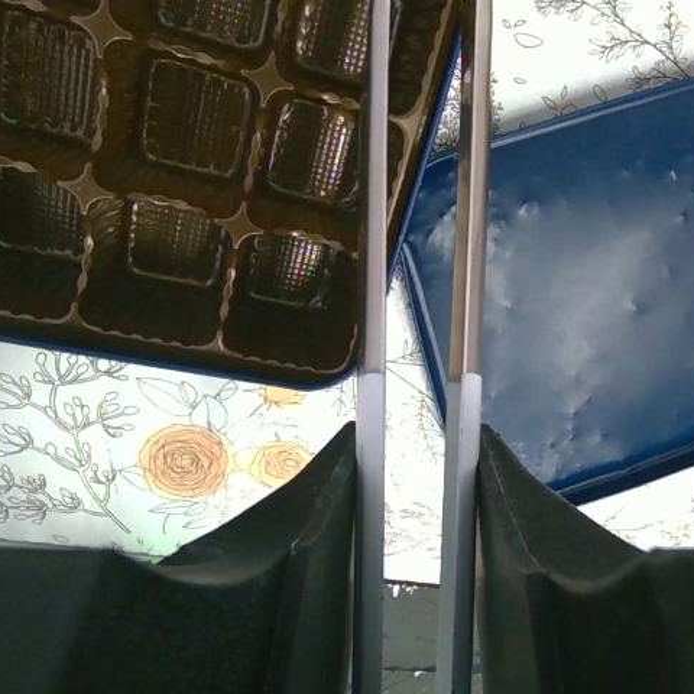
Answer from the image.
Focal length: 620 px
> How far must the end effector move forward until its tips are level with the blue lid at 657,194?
5.4in or so.
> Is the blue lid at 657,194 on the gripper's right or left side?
Right, I think.
